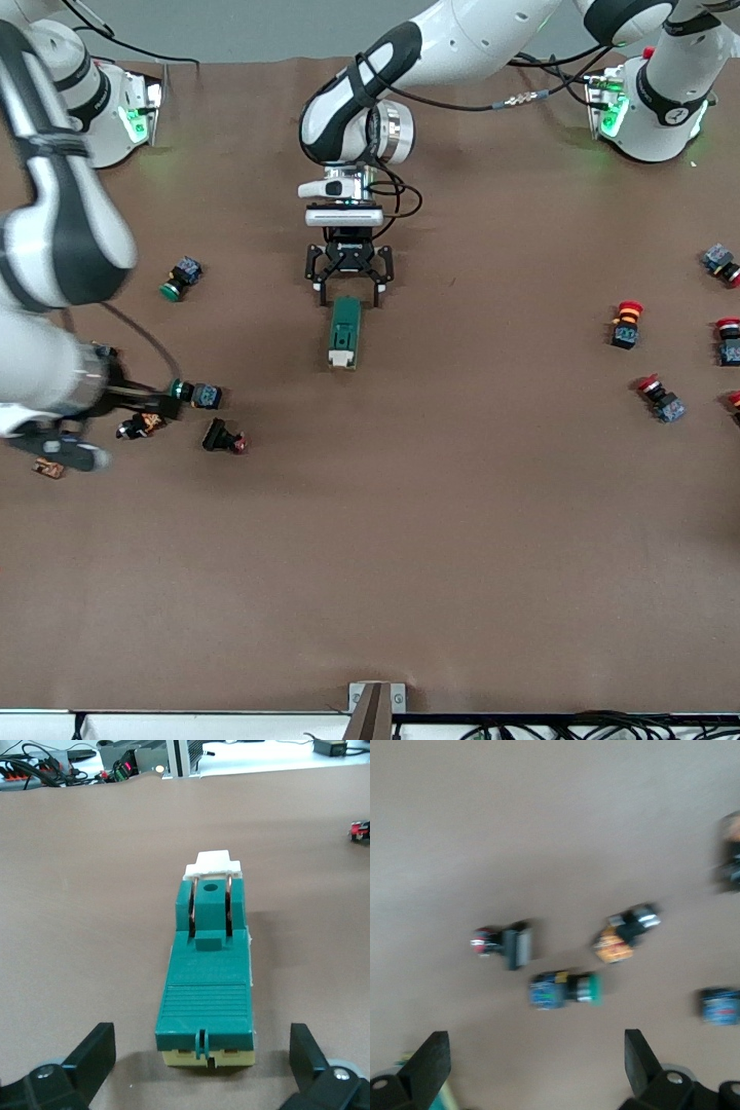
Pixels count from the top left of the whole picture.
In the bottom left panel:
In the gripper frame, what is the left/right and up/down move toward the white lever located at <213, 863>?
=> 0.2 inches right, 4.1 inches up
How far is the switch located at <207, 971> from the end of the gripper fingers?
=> 1.6 inches
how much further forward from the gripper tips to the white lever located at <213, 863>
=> 2.1 inches
